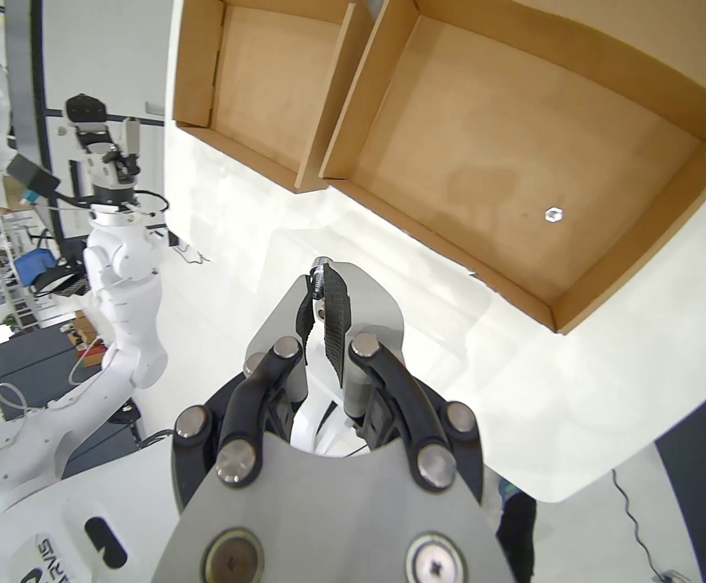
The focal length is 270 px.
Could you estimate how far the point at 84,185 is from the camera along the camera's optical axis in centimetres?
64.0

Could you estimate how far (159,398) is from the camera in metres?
3.616

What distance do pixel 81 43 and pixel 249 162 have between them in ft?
1.914

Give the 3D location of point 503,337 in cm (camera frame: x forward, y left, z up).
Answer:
(33.6, -21.4, -7.0)

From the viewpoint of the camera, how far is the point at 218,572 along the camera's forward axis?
42 millimetres

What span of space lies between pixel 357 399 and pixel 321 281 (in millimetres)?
58

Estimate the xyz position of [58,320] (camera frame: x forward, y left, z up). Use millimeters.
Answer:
(3535, 3925, -510)

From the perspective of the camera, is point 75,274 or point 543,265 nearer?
point 543,265

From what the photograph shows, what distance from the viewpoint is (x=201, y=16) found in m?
0.395

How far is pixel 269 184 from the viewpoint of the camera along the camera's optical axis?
0.473m

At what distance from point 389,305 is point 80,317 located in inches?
202.74

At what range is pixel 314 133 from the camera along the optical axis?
0.318 m

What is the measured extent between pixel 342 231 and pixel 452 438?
0.377 metres

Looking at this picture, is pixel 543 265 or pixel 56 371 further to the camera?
pixel 56 371

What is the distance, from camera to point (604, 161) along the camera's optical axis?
0.230m

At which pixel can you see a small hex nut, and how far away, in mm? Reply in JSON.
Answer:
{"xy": [553, 215], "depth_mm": 265}

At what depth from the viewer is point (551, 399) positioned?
1.060 feet

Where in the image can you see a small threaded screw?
[315, 274]

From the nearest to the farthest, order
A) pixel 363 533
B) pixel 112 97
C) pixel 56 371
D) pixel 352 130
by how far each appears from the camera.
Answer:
pixel 363 533 → pixel 352 130 → pixel 112 97 → pixel 56 371
